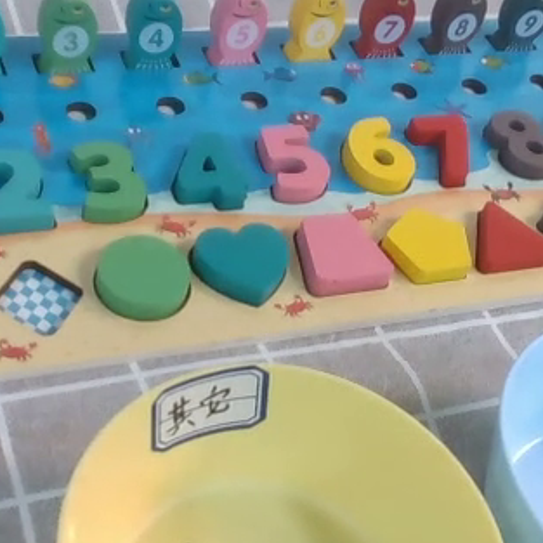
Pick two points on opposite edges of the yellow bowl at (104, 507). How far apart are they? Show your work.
Physical span ~ 11.9 cm
Opposite edges: (58, 529), (497, 529)
Span in pixels = 497 - 58 = 439 px
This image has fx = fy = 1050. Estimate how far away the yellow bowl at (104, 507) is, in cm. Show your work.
Depth = focal length * physical span / span in pixels = 1050 * 11.9 / 439 = 28.5 cm
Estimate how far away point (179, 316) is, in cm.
37.2
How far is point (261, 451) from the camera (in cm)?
32.8
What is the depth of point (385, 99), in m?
0.481
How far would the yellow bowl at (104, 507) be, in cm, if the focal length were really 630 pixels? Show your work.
Depth = focal length * physical span / span in pixels = 630 * 11.9 / 439 = 17.1 cm
